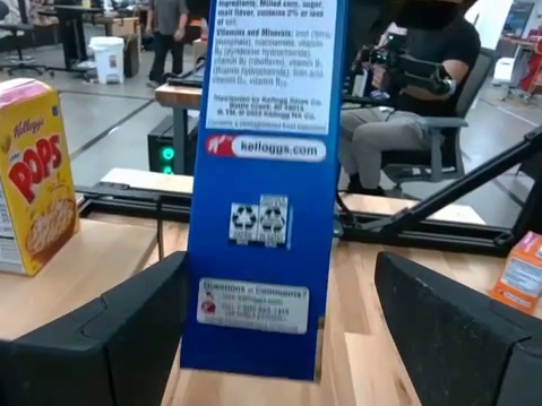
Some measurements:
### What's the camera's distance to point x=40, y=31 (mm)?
4799mm.

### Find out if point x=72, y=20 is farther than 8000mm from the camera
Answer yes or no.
No.

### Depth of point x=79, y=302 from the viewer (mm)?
242mm.

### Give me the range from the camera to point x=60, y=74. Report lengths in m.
5.184m.

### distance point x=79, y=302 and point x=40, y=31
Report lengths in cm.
596.1cm.

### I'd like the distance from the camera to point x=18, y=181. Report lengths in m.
0.234m.

